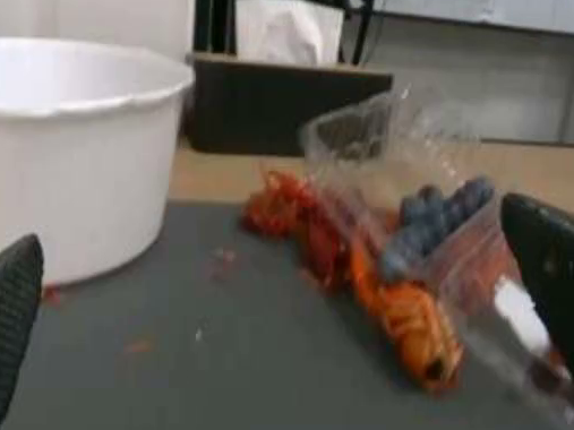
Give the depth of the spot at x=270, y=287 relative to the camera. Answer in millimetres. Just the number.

372

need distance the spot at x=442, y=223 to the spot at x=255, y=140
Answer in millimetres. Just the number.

275

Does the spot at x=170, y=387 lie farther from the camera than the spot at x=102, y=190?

Nope

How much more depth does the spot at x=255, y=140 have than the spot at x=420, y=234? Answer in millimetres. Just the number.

251

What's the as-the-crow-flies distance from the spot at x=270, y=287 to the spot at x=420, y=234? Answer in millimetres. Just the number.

100

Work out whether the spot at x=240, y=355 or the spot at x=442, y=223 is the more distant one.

spot at x=442, y=223

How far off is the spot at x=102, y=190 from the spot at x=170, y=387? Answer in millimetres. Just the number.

101

